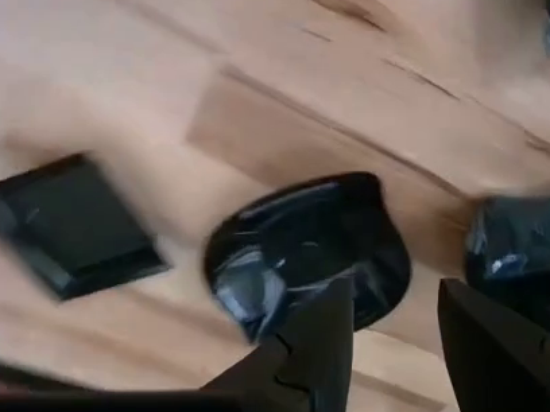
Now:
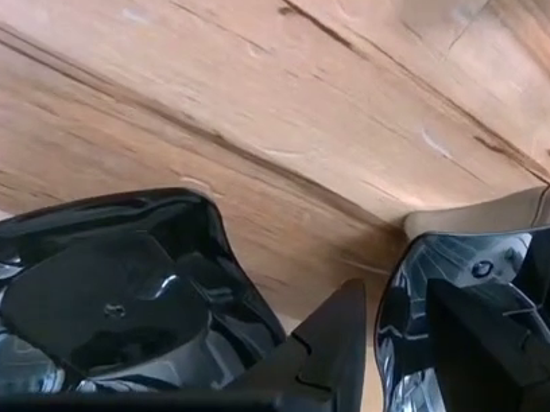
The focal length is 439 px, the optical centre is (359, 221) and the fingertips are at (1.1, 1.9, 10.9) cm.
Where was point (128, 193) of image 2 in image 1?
[336, 175]
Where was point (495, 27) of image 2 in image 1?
[539, 81]
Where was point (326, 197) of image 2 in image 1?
[435, 180]
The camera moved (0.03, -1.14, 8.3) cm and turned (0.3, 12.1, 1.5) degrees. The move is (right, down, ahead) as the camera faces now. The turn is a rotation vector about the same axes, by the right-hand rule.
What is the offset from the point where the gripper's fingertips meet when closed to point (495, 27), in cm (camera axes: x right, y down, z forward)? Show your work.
In image 1: (539, 81)
Lens distortion: small
Corrected for the turn = (539, 81) rotated by (-0.3, -12.1, -1.5) degrees = (434, 89)
Shift in y = 89 - 27 = 62 px
Pixels from centre = 89 - 221 = -132 px
Depth = (focal length * move down - pixels from centre * move ahead) / shift = (439 * (-1.14) - (-132) * 8.3) / 62 = (-500.46 - (-1095.6)) / 62 = 595.14 / 62 = 9.6 cm
Right of the camera = (x - centre x) * depth / focal length = (495 - 359) * 9.6 / 439 = 3.0 cm
Down from the camera = (y - centre y) * depth / focal length = (27 - 221) * 9.6 / 439 = -4.2 cm
Offset = (right, down, depth) - fingertips = (3.0, -4.2, 9.6) - (1.1, 1.9, 10.9) = (1.9, -6.1, -1.3) cm
Would closing now pinch that exact spot? no
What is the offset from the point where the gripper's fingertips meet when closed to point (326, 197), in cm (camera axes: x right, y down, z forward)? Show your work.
In image 1: (435, 180)
Lens distortion: small
Corrected for the turn = (435, 180) rotated by (-0.3, -12.1, -1.5) degrees = (340, 182)
Shift in y = 182 - 197 = -15 px
Pixels from centre = 182 - 221 = -39 px
Depth = (focal length * move down - pixels from centre * move ahead) / shift = (439 * (-1.14) - (-39) * 8.3) / (-15) = (-500.46 - (-323.7)) / (-15) = -176.76 / (-15) = 11.8 cm
Right of the camera = (x - centre x) * depth / focal length = (326 - 359) * 11.8 / 439 = -0.9 cm
Down from the camera = (y - centre y) * depth / focal length = (197 - 221) * 11.8 / 439 = -0.6 cm
Offset = (right, down, depth) - fingertips = (-0.9, -0.6, 11.8) - (1.1, 1.9, 10.9) = (-2.0, -2.5, 0.9) cm
Would closing now pinch that exact spot? no
